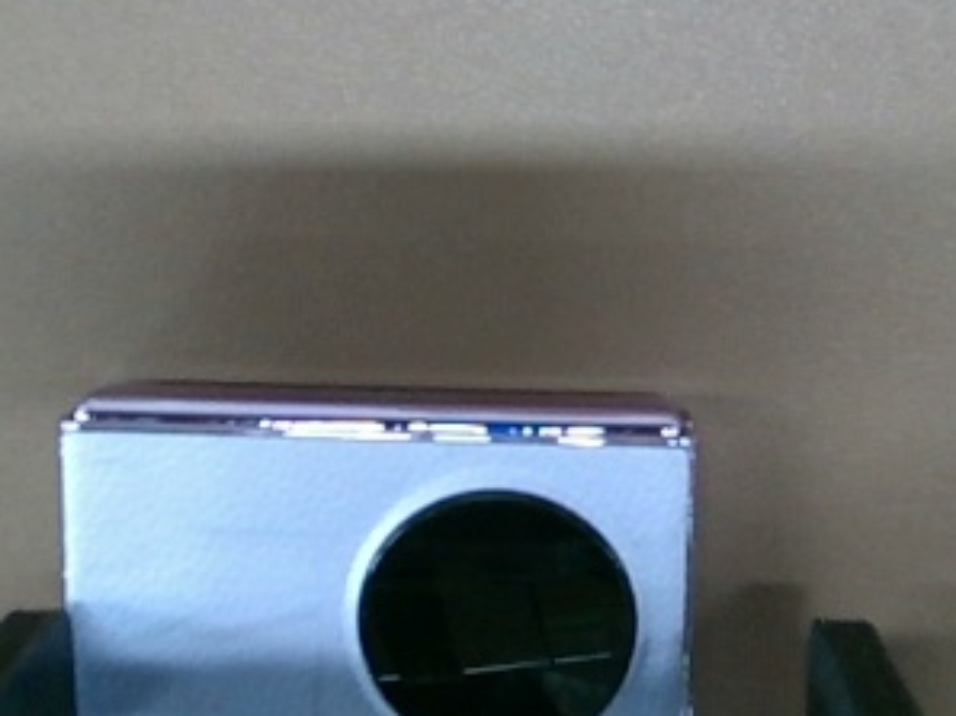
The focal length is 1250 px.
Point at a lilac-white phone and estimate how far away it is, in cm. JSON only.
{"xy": [380, 659], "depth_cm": 14.5}
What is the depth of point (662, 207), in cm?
15.3
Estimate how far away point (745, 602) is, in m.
0.159
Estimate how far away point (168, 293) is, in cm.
15.6
